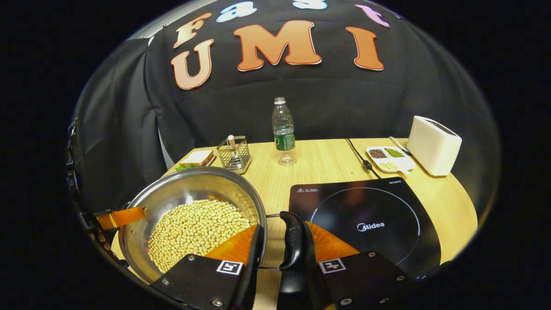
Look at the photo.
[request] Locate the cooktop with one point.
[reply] (x=364, y=221)
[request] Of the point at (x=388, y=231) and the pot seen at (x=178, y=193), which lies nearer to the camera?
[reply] the point at (x=388, y=231)
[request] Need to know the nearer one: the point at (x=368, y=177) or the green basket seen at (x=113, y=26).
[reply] not visible
